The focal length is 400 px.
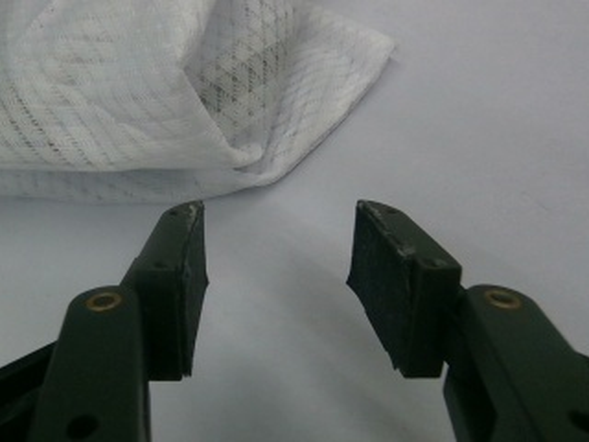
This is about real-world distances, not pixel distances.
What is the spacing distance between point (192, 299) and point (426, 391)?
80 mm

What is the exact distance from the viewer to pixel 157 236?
0.264 ft

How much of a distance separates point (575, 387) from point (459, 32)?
17.4cm

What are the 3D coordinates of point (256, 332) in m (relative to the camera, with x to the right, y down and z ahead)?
(-0.012, 0.036, 0.129)

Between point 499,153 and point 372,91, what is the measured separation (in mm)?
55

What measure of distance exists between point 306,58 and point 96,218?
11.5 cm

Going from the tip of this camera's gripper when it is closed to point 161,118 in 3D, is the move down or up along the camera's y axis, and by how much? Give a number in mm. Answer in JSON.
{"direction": "up", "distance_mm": 36}

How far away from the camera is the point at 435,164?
0.508 ft

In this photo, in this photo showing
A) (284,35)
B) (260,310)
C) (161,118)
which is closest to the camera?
(161,118)

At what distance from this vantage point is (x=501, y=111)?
165mm

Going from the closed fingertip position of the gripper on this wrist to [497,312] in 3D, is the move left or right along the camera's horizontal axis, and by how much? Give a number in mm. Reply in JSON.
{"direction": "right", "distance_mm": 35}

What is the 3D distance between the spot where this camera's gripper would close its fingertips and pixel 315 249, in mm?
30

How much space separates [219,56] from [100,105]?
0.045 meters

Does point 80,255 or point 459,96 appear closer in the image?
point 80,255

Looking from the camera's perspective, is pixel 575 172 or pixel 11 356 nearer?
pixel 11 356

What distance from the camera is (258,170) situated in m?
0.153

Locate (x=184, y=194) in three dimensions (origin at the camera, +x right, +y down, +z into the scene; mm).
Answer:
(-42, -10, 150)

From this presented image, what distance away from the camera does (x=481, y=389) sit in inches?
2.63

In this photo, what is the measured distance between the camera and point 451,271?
7.3cm

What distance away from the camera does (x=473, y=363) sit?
68 mm

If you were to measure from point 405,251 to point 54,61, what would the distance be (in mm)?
117

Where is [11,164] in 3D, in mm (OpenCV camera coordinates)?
(-93, -18, 123)

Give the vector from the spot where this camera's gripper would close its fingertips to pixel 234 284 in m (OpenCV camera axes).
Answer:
(-0.019, 0.015, 0.023)

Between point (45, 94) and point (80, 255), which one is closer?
point (45, 94)

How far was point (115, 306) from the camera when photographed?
6.4 cm

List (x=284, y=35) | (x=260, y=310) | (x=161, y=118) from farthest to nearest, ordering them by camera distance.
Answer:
1. (x=284, y=35)
2. (x=260, y=310)
3. (x=161, y=118)

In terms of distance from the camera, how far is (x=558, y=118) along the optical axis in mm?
163
